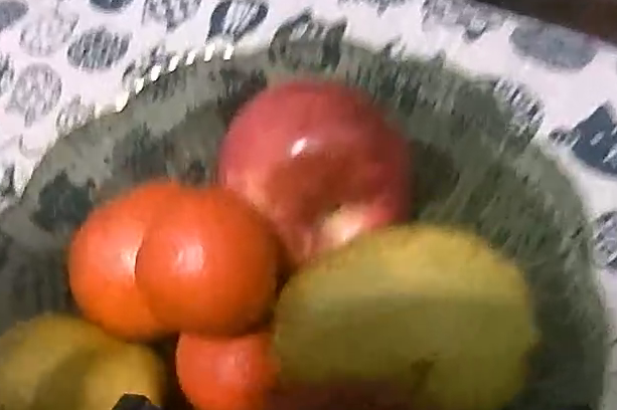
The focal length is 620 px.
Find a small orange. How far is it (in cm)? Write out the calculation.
Position in the image: (206, 259)
Opposite edges: (202, 334), (213, 188)
Apparent size = √((213 - 202)² + (334 - 188)²) = 146 px
Actual size ≈ 4.3 cm
Distance = focal length · actual size / apparent size = 620 · 4.3 / 146 = 18.3 cm
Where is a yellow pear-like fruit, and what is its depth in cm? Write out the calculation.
Position in the image: (419, 310)
Opposite edges: (287, 284), (534, 348)
Apparent size = √((534 - 287)² + (348 - 284)²) = 255 px
Actual size ≈ 7.4 cm
Distance = focal length · actual size / apparent size = 620 · 7.4 / 255 = 18.0 cm
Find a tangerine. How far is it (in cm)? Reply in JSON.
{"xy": [106, 246], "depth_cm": 20.9}
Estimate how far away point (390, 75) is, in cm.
24.2
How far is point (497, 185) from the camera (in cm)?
22.1
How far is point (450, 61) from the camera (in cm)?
27.7
